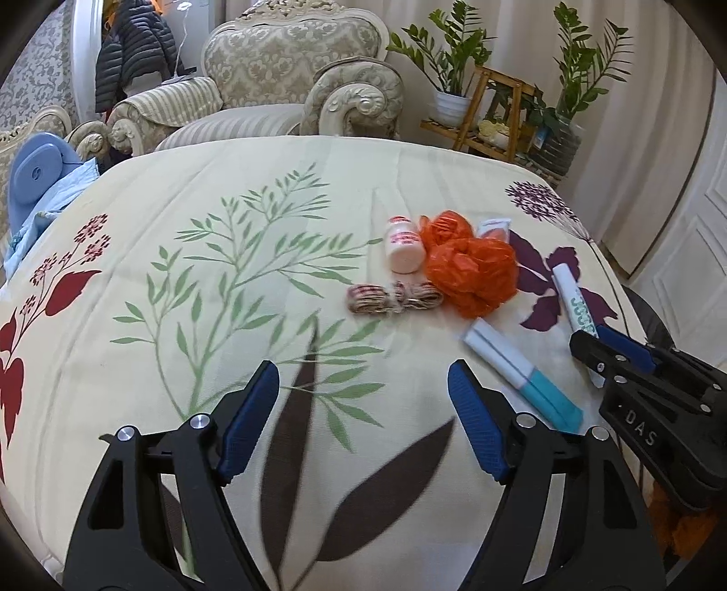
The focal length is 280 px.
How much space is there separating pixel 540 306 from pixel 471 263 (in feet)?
0.268

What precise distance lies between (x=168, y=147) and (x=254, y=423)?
117.3 centimetres

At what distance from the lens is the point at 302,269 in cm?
17.9

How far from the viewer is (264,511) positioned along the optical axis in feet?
0.287

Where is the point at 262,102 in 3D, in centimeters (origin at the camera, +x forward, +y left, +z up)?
(118.2, 55.0, 102.8)

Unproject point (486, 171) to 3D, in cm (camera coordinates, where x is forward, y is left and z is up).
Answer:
(31.8, -16.0, 16.0)

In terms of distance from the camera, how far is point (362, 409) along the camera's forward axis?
12.4cm

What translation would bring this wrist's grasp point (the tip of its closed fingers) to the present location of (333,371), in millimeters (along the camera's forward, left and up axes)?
(6, 15, -4)

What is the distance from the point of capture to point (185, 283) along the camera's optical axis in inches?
6.42

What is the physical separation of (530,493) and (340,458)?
85mm

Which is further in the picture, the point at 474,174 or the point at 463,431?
the point at 474,174

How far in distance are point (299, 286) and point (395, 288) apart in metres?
0.059

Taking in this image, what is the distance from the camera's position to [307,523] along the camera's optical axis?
8.7cm

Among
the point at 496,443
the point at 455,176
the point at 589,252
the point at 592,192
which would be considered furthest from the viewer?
the point at 592,192

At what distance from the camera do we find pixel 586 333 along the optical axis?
130mm

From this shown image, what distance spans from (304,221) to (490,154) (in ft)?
2.933

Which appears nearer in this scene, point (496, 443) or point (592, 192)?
point (496, 443)

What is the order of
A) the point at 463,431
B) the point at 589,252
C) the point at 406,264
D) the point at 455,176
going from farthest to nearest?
the point at 455,176
the point at 589,252
the point at 406,264
the point at 463,431

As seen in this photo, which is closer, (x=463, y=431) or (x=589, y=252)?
(x=463, y=431)

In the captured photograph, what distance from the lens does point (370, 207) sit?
23.2cm

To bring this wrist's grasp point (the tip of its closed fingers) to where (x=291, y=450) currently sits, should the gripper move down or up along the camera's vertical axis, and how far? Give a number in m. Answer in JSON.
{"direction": "down", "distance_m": 0.035}

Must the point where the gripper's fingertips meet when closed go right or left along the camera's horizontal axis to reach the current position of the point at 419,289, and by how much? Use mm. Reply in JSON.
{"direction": "right", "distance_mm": 32}

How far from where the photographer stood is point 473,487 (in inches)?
3.93

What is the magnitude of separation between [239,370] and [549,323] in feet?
0.644

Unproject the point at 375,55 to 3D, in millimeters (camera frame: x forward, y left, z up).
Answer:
(1125, -63, 1306)

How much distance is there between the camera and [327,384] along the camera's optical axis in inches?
5.16

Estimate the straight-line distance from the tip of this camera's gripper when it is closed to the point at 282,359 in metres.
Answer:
0.043
